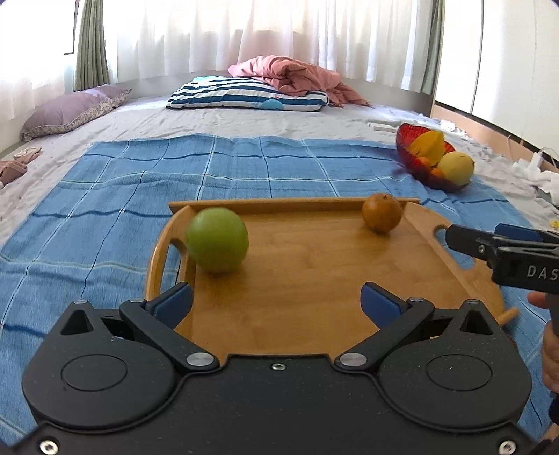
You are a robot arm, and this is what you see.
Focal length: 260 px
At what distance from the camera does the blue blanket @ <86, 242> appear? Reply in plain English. About 26.7 centimetres.
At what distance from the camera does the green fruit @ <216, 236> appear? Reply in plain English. About 23.0 centimetres.
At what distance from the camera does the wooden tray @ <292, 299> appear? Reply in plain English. About 23.1 centimetres.
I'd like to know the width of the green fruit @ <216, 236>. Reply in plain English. 5.8 centimetres wide.
